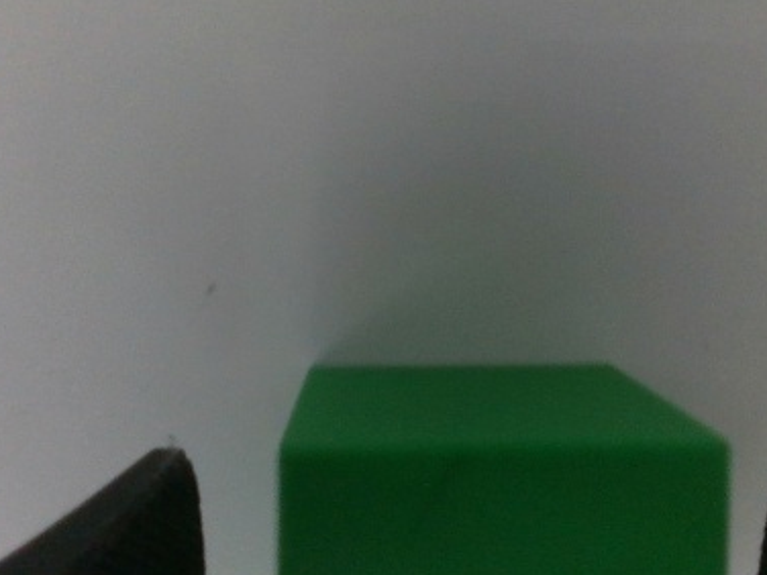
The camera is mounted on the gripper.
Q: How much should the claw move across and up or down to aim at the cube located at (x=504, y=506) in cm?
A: 0.4 cm right, then 0.4 cm up
